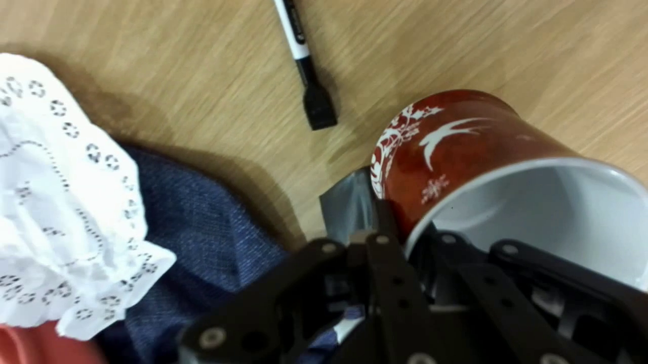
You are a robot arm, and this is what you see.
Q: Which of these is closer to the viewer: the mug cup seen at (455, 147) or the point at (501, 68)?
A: mug cup seen at (455, 147)
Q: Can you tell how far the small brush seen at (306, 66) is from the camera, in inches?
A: 8.7
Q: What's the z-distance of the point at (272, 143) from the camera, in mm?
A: 259
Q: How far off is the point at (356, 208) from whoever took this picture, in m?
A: 0.221
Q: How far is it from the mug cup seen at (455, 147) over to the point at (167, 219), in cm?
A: 23.3
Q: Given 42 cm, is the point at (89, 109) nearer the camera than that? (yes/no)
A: Yes.
